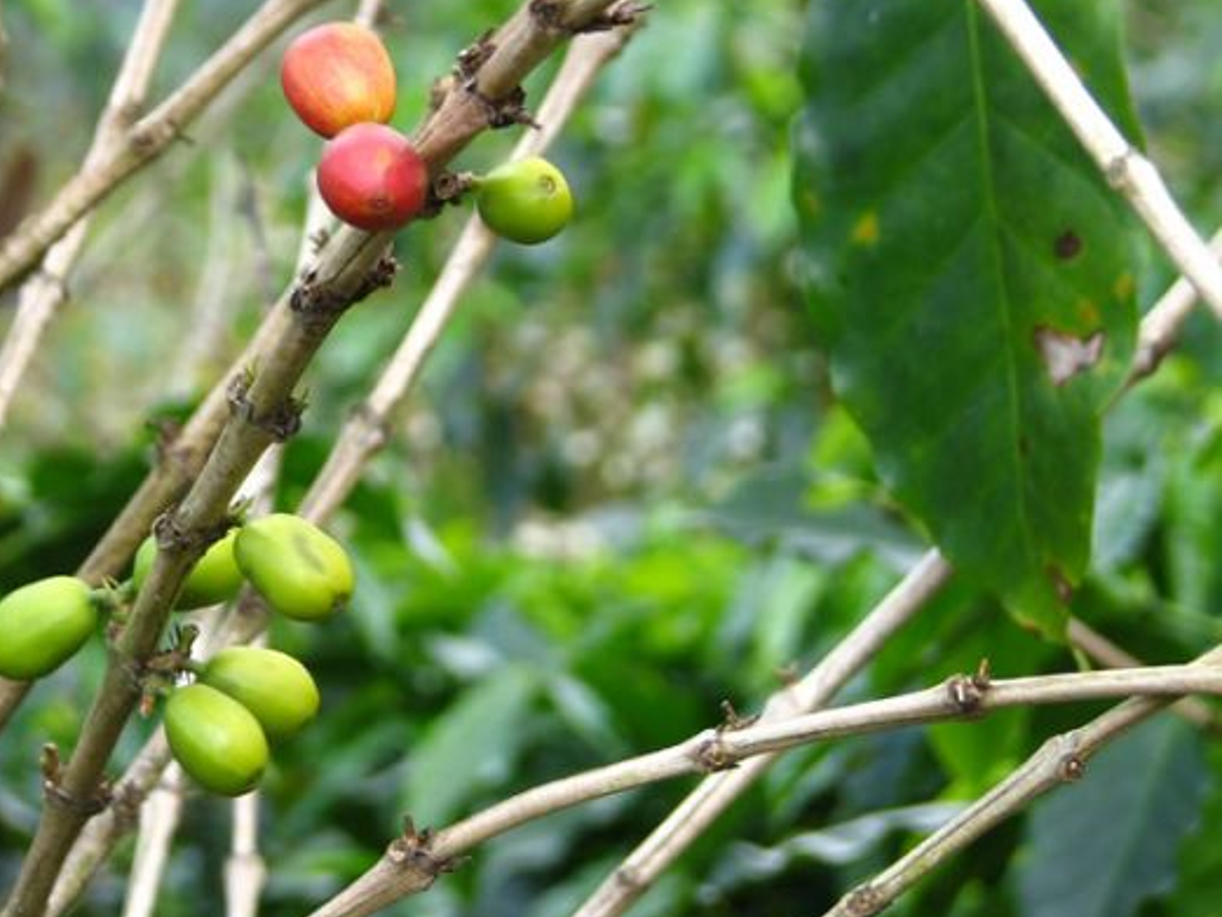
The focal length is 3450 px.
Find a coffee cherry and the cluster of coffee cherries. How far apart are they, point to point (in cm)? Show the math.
Coffee cherry: pixel (296, 566), depth ≈ 37.2 cm
Cluster of coffee cherries: pixel (223, 681), depth ≈ 38.5 cm
Offset across the image ≈ 1.6 cm
Depth offset = 38.5 − 37.2 = 1.3 cm
Distance = √(offset across the image² + depth offset²) = √(1.6² + 1.3²) = 2.1 cm
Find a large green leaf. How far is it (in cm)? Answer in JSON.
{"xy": [969, 240], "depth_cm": 48.8}
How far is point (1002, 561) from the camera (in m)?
0.47
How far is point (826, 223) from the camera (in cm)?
49.2
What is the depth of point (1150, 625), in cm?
64.6
